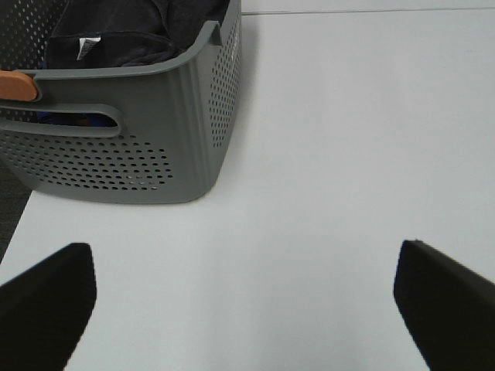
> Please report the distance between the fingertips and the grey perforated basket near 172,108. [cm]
It's 21.2 cm.
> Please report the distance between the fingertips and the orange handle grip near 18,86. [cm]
It's 24.3 cm.
